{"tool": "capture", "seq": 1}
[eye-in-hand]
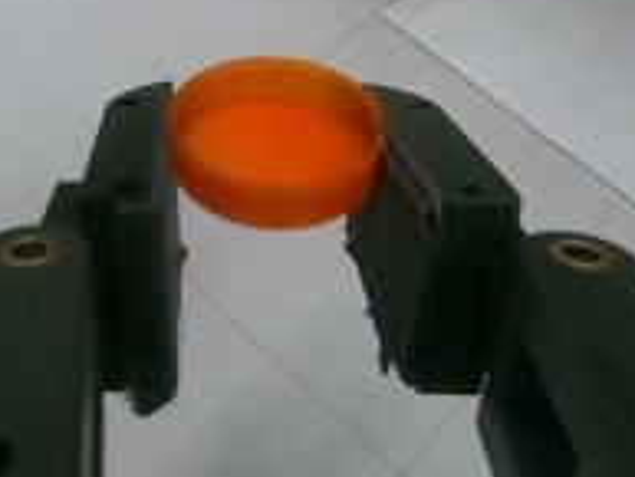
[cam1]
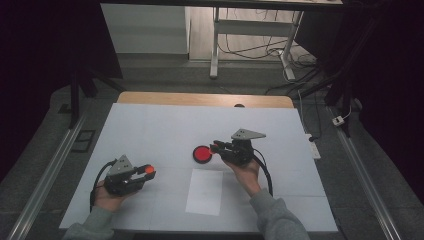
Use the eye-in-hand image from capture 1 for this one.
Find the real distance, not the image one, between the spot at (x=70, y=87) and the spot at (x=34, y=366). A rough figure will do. roughly 153 mm
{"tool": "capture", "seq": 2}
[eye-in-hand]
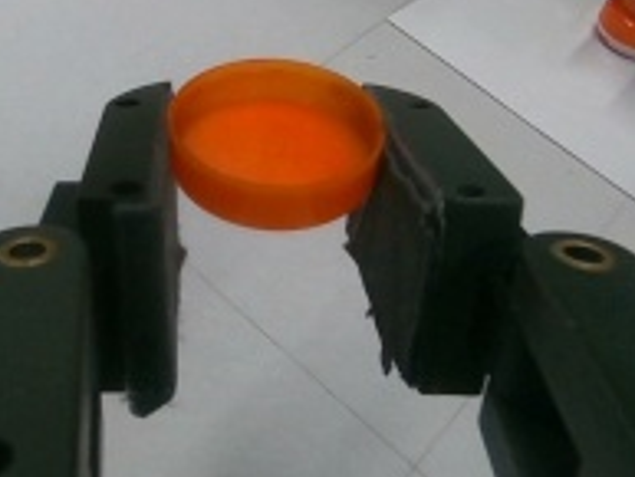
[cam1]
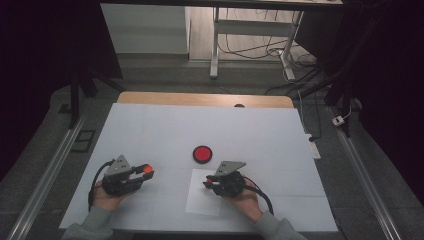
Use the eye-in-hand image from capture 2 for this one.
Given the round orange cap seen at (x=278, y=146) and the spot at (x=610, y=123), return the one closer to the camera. the round orange cap seen at (x=278, y=146)
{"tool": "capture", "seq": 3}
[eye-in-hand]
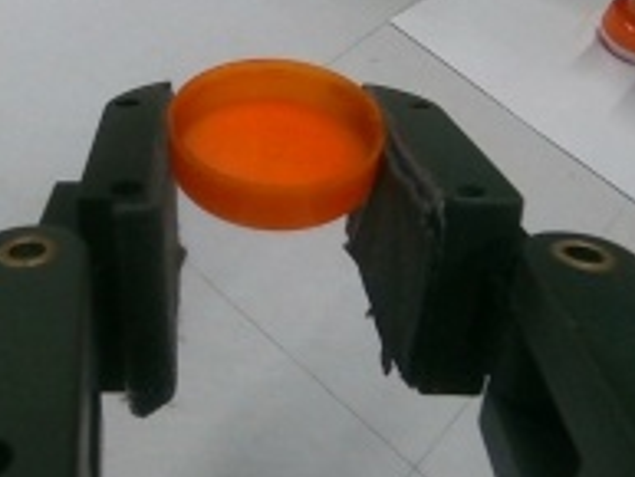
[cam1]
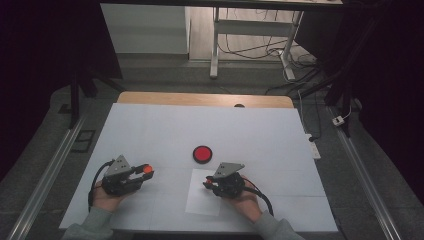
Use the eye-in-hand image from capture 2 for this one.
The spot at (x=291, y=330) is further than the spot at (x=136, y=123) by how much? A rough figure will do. roughly 72 mm
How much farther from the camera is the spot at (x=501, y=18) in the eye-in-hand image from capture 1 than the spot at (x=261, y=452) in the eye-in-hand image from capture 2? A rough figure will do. 88 mm
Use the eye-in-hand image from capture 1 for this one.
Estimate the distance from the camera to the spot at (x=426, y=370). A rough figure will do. roughly 94 mm
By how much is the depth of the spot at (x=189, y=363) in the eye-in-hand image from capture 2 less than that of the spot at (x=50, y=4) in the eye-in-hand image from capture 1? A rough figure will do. 52 mm
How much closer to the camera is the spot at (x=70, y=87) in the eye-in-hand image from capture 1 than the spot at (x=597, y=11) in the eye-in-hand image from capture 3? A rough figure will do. 62 mm
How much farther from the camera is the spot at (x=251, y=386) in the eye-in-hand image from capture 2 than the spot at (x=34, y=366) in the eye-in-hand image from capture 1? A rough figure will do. 100 mm
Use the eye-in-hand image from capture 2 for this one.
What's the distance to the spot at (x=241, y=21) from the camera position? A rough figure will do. roughly 228 mm
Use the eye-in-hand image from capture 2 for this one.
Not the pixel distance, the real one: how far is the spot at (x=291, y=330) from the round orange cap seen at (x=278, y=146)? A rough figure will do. roughly 71 mm
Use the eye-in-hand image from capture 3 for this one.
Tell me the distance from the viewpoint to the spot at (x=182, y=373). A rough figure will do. roughly 161 mm
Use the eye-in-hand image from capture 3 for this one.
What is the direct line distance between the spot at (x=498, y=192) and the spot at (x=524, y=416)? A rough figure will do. roughly 26 mm
